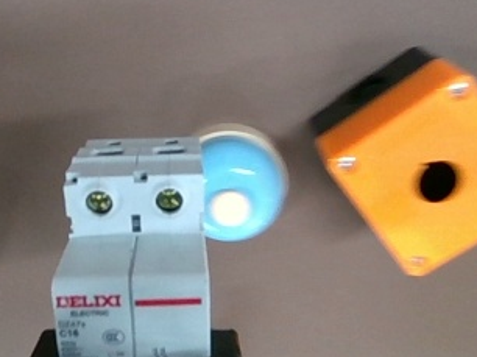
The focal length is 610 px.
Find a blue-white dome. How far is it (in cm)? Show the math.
Pixel: (240, 187)
Opposite edges: (240, 125), (248, 237)
Size in the image = √((248 − 240)² + (237 − 125)²) = 112 px
Actual size ≈ 6.1 cm
Distance = focal length × actual size / size in the image = 610 × 6.1 / 112 = 33.2 cm
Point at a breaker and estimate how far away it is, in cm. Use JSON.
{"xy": [136, 259], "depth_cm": 14.3}
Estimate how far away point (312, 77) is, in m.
0.327
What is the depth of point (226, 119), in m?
0.337
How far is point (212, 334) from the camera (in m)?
0.152
